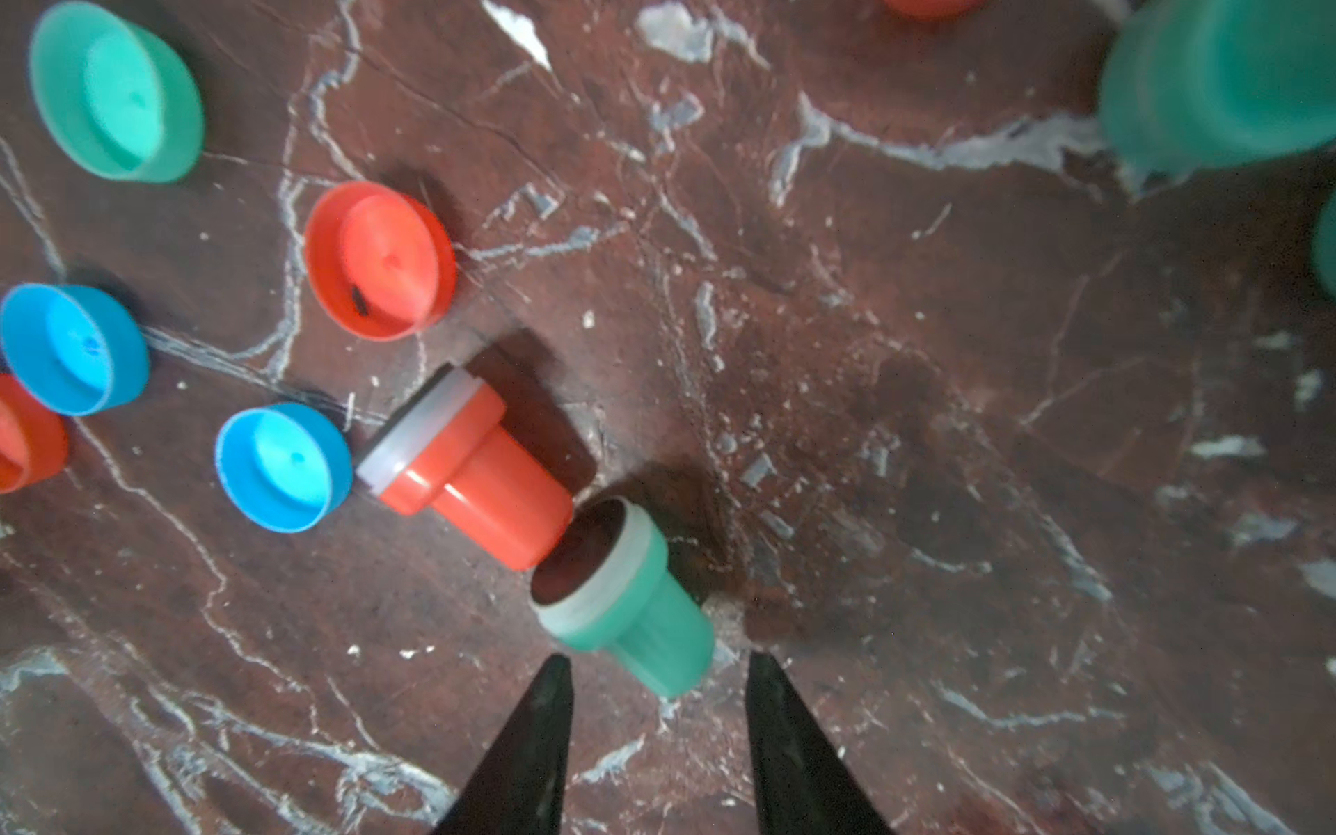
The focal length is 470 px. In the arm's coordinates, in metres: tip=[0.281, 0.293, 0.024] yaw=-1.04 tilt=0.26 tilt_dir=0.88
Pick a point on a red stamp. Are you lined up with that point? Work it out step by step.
Red stamp: pixel (471, 470)
Where the gripper would land: (660, 678)
Gap right in the image ≈ -0.032 m
Gap up in the image ≈ 0.043 m
Image right, in the arm's axes = (cos(yaw), sin(yaw)) = (cos(-1.04), sin(-1.04)) = (0.506, -0.862)
Image up, in the arm's axes = (-sin(yaw), cos(yaw)) = (0.862, 0.506)
Move = gap right × image right + gap up × image up = -0.032 × (0.506, -0.862) + 0.043 × (0.862, 0.506) = (0.021, 0.049) m
Goal = tip + move = (0.281, 0.293) + (0.021, 0.049) = (0.302, 0.342) m
Distance to move = √(0.021² + 0.049²) = 0.053 m
Lined up (within 0.02 m)? 0.053 ≥ 0.02, so no
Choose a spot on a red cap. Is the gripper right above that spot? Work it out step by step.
Red cap: pixel (380, 259)
Where the gripper would land: (660, 678)
Gap right in the image ≈ -0.057 m
Gap up in the image ≈ 0.077 m
Image right, in the arm's axes = (cos(yaw), sin(yaw)) = (cos(-1.04), sin(-1.04)) = (0.506, -0.862)
Image up, in the arm's axes = (-sin(yaw), cos(yaw)) = (0.862, 0.506)
Move = gap right × image right + gap up × image up = -0.057 × (0.506, -0.862) + 0.077 × (0.862, 0.506) = (0.038, 0.088) m
Goal = tip + move = (0.281, 0.293) + (0.038, 0.088) = (0.319, 0.381) m
Distance to move = √(0.038² + 0.088²) = 0.096 m
Lined up (within 0.02 m)? 0.096 ≥ 0.02, so no
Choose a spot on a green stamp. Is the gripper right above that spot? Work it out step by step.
Green stamp: pixel (628, 600)
Where the gripper would land: (660, 678)
Gap right in the image ≈ -0.005 m
Gap up in the image ≈ 0.024 m
Image right, in the arm's axes = (cos(yaw), sin(yaw)) = (cos(-1.04), sin(-1.04)) = (0.506, -0.862)
Image up, in the arm's axes = (-sin(yaw), cos(yaw)) = (0.862, 0.506)
Move = gap right × image right + gap up × image up = -0.005 × (0.506, -0.862) + 0.024 × (0.862, 0.506) = (0.018, 0.016) m
Goal = tip + move = (0.281, 0.293) + (0.018, 0.016) = (0.299, 0.309) m
Distance to move = √(0.018² + 0.016²) = 0.024 m
Lined up (within 0.02 m)? 0.024 ≥ 0.02, so no
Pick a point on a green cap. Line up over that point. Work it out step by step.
Green cap: pixel (116, 94)
Where the gripper would land: (660, 678)
Gap right in the image ≈ -0.107 m
Gap up in the image ≈ 0.106 m
Image right, in the arm's axes = (cos(yaw), sin(yaw)) = (cos(-1.04), sin(-1.04)) = (0.506, -0.862)
Image up, in the arm's axes = (-sin(yaw), cos(yaw)) = (0.862, 0.506)
Move = gap right × image right + gap up × image up = -0.107 × (0.506, -0.862) + 0.106 × (0.862, 0.506) = (0.037, 0.146) m
Goal = tip + move = (0.281, 0.293) + (0.037, 0.146) = (0.318, 0.439) m
Distance to move = √(0.037² + 0.146²) = 0.151 m
Already lined up (within 0.02 m)? 0.151 ≥ 0.02, so no
